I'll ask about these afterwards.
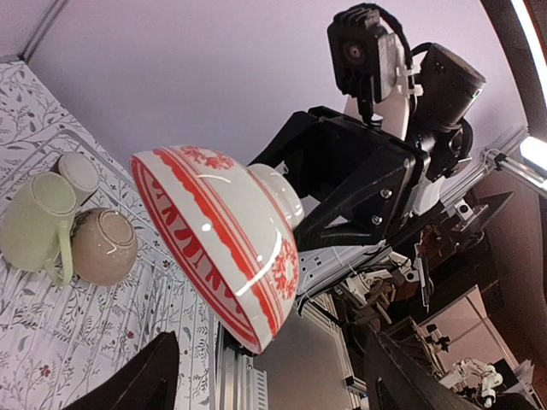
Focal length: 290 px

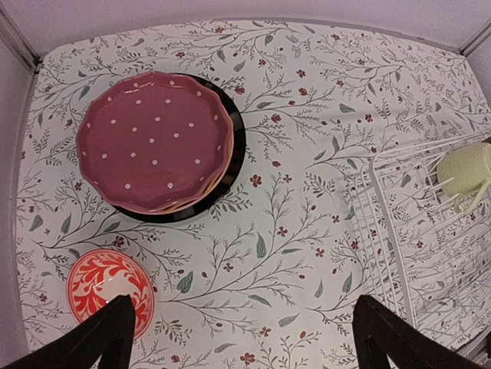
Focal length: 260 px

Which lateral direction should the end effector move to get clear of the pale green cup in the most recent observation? left
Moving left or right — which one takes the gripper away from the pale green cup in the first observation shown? right
